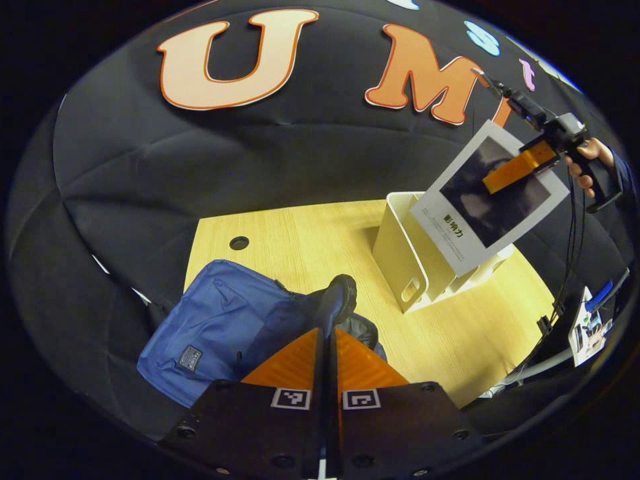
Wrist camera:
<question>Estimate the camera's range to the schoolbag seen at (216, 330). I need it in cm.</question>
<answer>29.1</answer>
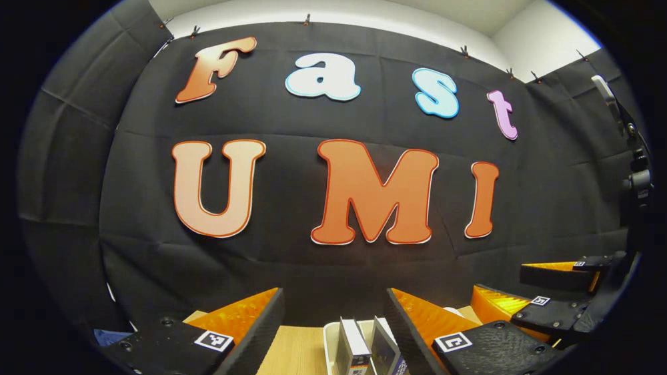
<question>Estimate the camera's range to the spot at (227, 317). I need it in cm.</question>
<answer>8.7</answer>
